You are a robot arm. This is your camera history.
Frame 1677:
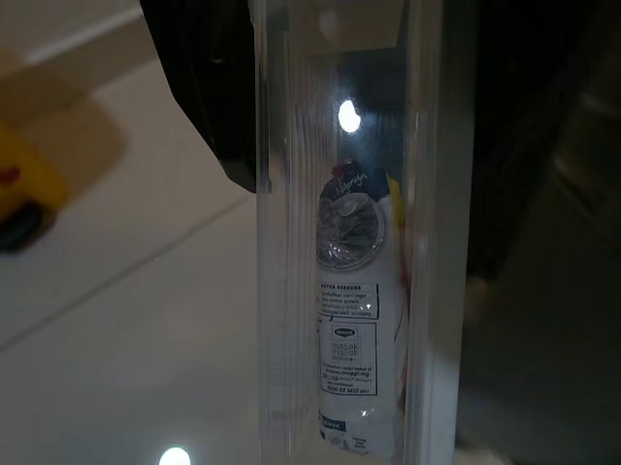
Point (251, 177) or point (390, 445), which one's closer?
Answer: point (251, 177)
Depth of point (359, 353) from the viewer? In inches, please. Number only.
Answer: 4
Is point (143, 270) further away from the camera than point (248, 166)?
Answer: yes
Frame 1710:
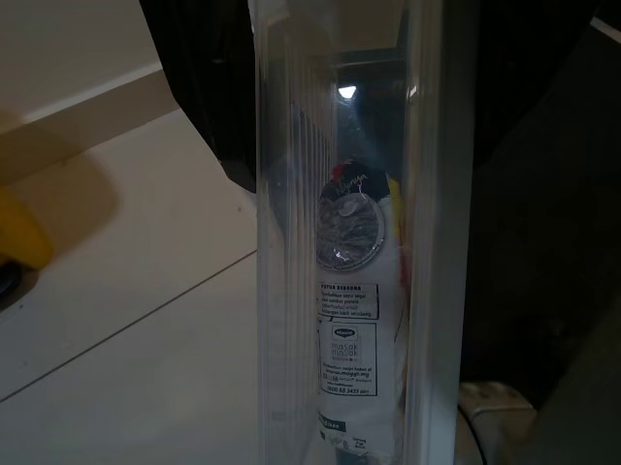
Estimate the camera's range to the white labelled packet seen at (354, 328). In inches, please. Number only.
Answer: 4
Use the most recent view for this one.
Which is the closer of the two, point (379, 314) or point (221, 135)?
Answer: point (221, 135)
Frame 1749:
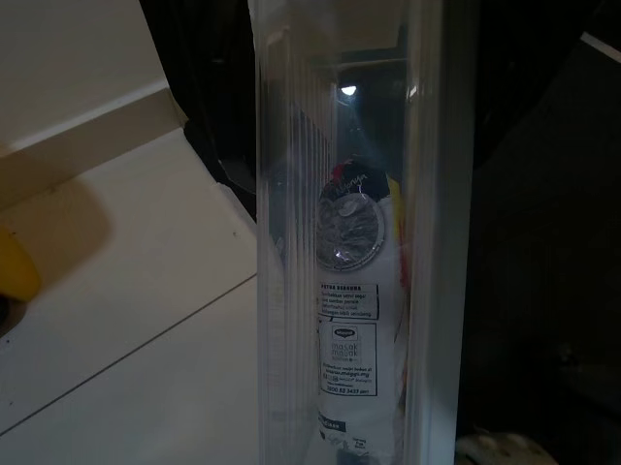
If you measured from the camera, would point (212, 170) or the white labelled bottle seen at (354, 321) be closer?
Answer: white labelled bottle seen at (354, 321)
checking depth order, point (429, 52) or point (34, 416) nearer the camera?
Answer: point (429, 52)
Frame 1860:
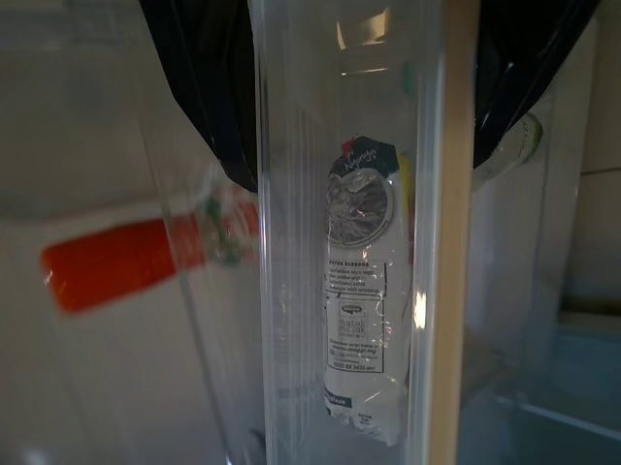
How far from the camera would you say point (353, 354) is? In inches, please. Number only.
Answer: 5
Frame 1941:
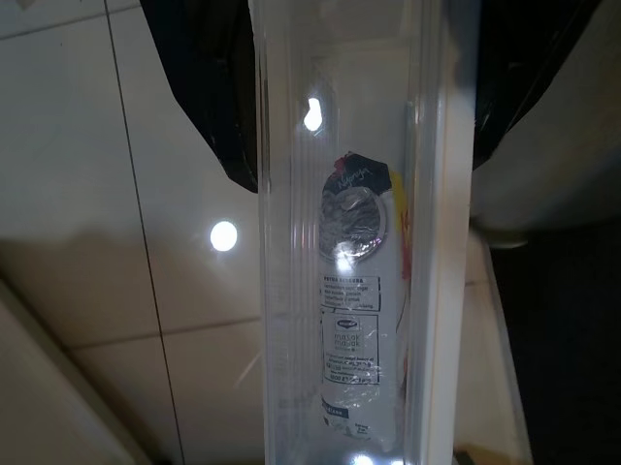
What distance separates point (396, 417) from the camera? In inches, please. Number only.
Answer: 5
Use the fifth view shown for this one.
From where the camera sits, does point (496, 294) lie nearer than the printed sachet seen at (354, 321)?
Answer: no
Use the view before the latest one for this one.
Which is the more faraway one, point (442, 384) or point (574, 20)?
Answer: point (442, 384)
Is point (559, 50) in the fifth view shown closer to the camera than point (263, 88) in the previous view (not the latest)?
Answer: yes
